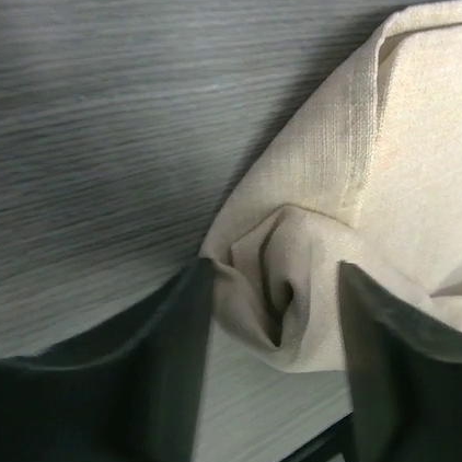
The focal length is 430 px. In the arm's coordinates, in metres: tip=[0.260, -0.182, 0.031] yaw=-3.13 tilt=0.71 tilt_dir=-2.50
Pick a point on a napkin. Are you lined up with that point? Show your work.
Napkin: at (459, 150)
Going straight down, the gripper lands at: (258, 257)
Offset right in the image ~ 0.129 m
Offset up in the image ~ 0.014 m
Image right, in the arm's axes = (cos(yaw), sin(yaw)) = (cos(-3.13), sin(-3.13)) = (-1.000, -0.012)
Image up, in the arm's axes = (-sin(yaw), cos(yaw)) = (0.012, -1.000)
Move = offset right * image right + offset up * image up = 0.129 * (-1.000, -0.012) + 0.014 * (0.012, -1.000) = (-0.129, -0.016) m
Goal = tip + move = (0.260, -0.182) + (-0.129, -0.016) = (0.131, -0.198) m
Length of the move = sqrt((-0.129)**2 + (-0.016)**2) = 0.130 m
Lined up (within 0.02 m)? 0.130 >= 0.02, so no
